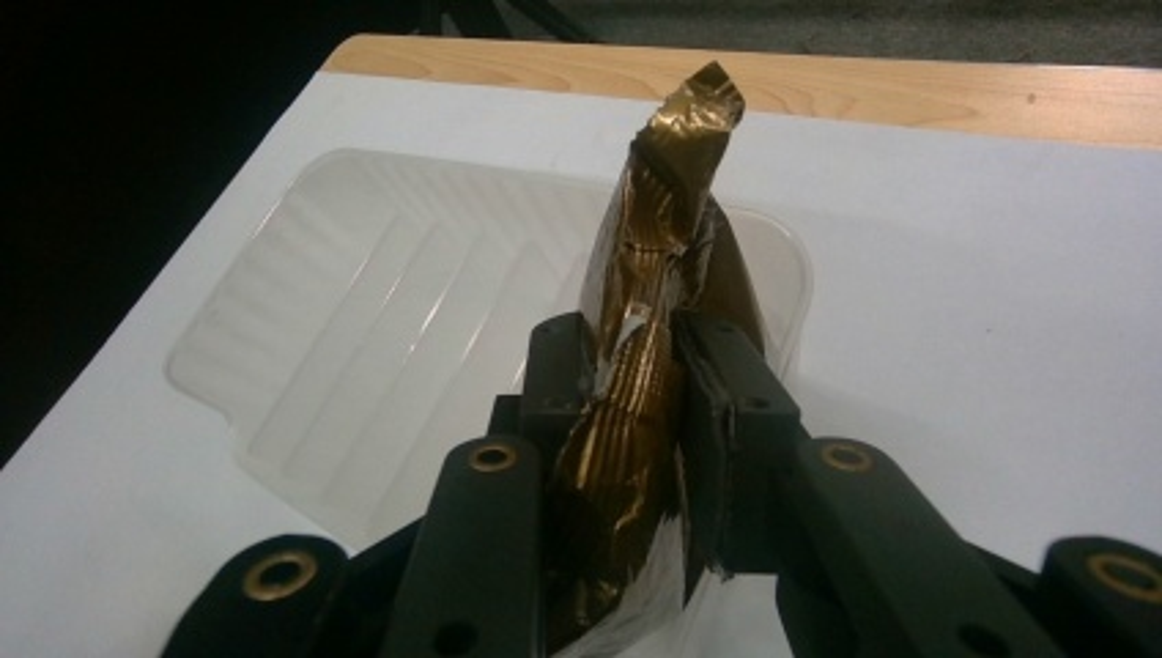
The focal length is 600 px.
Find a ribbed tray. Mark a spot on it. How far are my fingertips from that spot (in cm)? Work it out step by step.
Where the fingertips would meet: at (626, 374), depth ≈ 11.2 cm
Ribbed tray: at (357, 316), depth ≈ 27.3 cm
Forward = object depth − fingertip depth = 27.3 − 11.2 = 16.1 cm
Right of the fingertips ≈ -11.1 cm
Down from the fingertips ≈ -1.5 cm
Straight-line distance = √(forward² + right² + down²) = √(16.1² + (-11.1)² + (-1.5)²) = 19.6 cm
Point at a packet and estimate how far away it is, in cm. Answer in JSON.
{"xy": [648, 330], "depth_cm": 8.4}
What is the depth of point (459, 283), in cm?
26.4
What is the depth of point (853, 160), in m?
0.273
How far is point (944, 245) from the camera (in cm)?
24.1
